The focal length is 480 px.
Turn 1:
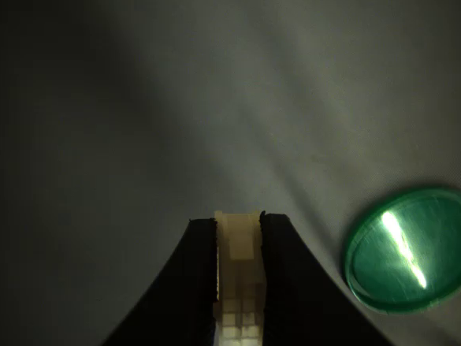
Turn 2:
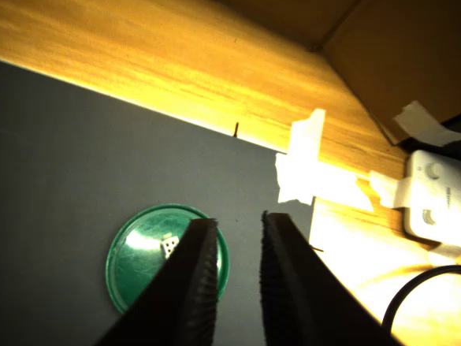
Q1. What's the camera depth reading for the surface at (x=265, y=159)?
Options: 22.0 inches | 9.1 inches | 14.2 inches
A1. 14.2 inches

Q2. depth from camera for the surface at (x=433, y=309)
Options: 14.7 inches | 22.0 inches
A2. 14.7 inches

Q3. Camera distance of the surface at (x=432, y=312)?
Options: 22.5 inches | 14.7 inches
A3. 14.7 inches

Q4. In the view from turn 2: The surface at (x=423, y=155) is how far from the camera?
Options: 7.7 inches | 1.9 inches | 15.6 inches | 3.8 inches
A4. 15.6 inches

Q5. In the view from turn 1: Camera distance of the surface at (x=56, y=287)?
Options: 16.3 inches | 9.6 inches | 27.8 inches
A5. 9.6 inches

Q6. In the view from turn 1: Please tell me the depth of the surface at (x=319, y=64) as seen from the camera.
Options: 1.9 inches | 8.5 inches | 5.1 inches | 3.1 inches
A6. 8.5 inches

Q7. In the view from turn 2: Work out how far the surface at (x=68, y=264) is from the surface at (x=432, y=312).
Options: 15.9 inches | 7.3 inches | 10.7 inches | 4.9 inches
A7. 10.7 inches

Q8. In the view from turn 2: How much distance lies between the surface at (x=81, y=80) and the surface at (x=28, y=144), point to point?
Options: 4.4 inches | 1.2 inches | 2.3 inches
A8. 2.3 inches

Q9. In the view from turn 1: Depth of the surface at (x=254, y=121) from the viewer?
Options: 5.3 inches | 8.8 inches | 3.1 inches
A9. 8.8 inches

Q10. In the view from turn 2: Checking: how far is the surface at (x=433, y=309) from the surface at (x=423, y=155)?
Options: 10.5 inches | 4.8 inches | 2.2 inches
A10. 4.8 inches

